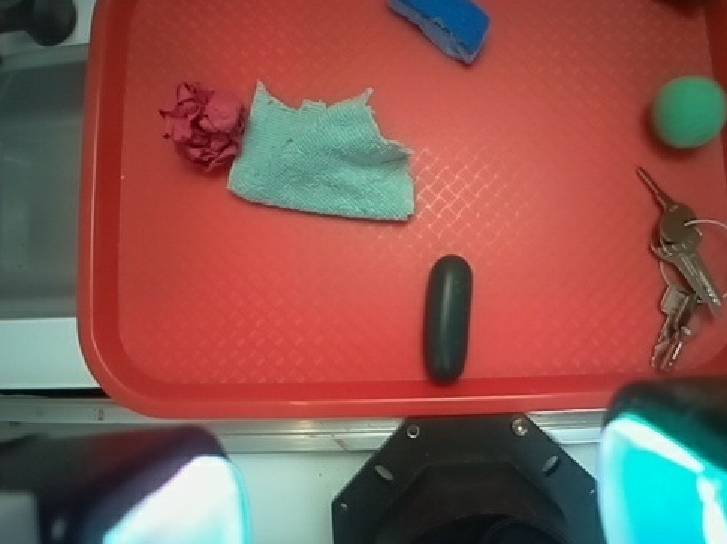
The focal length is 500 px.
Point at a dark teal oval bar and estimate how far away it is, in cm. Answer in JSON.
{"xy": [446, 316], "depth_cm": 28.7}
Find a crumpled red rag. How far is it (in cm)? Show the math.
Pixel: (201, 126)
Endpoints: (175, 101), (240, 150)
Size in pixels = √((240 − 175)² + (150 − 101)²) = 81 px
True size ≈ 4.8 cm
Depth = focal length × true size / size in pixels = 500 × 4.8 / 81 = 29.6 cm
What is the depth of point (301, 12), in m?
0.319
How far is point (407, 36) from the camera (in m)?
0.319
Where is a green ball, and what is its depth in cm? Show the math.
Pixel: (688, 114)
Endpoints: (689, 76), (689, 148)
Size in pixels = 148 − 76 = 72 px
True size ≈ 4.4 cm
Depth = focal length × true size / size in pixels = 500 × 4.4 / 72 = 30.6 cm
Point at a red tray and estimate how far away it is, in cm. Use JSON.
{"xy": [272, 386], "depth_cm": 30.1}
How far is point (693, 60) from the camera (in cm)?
32.0
